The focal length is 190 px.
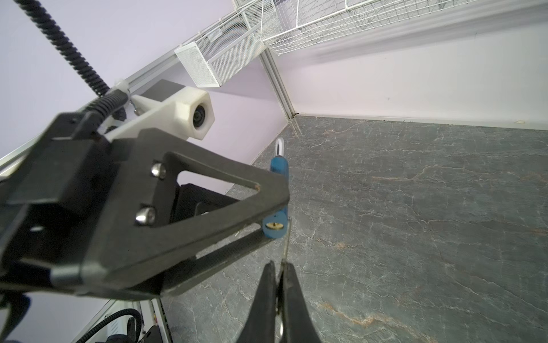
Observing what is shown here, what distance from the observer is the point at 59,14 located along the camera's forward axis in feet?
1.298

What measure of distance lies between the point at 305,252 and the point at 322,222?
0.232 feet

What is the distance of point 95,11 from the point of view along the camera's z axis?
427 millimetres

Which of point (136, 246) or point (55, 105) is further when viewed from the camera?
point (55, 105)

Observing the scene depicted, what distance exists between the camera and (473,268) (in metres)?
0.273

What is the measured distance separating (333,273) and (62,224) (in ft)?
1.211

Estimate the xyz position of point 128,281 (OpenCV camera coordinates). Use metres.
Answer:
(-0.057, 0.042, 0.074)

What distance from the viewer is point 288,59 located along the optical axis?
685 mm

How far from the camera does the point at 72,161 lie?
7.2cm

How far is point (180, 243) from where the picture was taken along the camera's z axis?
0.250 ft

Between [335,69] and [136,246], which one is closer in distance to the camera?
[136,246]

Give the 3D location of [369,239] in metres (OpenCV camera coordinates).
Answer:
(0.173, 0.130, 0.359)

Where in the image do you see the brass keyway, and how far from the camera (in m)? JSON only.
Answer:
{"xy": [274, 225], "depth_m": 0.116}

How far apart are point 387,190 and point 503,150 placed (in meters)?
0.208

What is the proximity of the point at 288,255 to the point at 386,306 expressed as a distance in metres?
0.186

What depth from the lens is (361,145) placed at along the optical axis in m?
0.526

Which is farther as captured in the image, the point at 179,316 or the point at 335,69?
the point at 335,69

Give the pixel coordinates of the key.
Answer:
(285, 241)

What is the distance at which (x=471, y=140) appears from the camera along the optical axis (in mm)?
397
